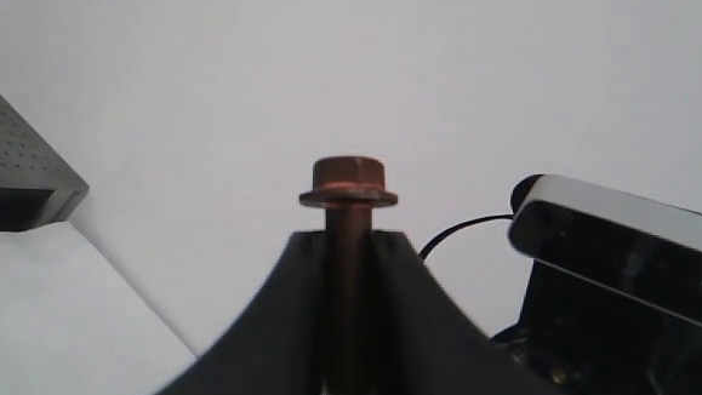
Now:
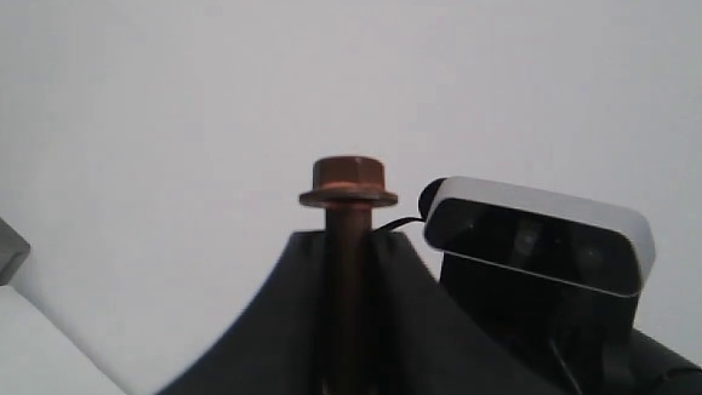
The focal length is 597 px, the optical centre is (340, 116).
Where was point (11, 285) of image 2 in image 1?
[69, 221]
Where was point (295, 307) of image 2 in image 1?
on the gripper
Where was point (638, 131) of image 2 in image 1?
out of view
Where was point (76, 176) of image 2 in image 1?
[135, 122]
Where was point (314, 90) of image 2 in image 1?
[371, 53]
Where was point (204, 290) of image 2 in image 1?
[251, 241]
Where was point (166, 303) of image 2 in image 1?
[214, 250]
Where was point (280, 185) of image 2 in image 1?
[331, 146]
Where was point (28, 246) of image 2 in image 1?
[87, 186]
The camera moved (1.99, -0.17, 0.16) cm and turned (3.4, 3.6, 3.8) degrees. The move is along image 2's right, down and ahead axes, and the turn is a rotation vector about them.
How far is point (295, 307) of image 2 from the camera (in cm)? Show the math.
In image 1: it moves with the camera, so can't triangulate
Depth ~ 8.6 cm
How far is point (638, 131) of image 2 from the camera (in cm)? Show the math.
In image 1: out of view, so can't triangulate
Depth ~ 63.3 cm
